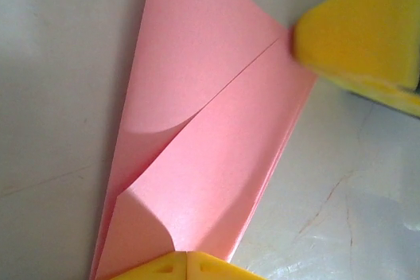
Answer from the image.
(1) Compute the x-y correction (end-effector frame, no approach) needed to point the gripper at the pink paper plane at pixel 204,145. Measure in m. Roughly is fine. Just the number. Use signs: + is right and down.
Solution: (+0.01, -0.03)
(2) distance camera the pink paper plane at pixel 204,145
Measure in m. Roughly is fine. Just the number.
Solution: 0.09
